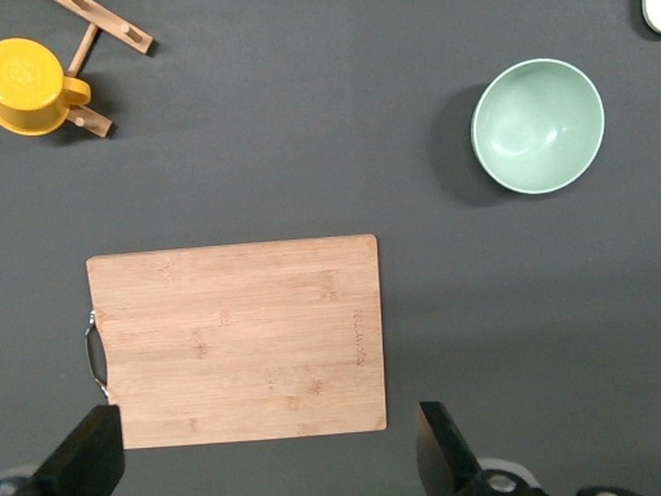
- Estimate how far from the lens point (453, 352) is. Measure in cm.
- 61.6 cm.
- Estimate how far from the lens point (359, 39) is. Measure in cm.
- 54.7 cm.
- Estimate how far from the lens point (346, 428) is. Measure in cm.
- 61.3 cm.
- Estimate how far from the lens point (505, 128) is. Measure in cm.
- 56.9 cm.
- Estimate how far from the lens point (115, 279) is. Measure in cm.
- 56.3 cm.
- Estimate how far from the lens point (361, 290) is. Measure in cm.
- 58.2 cm.
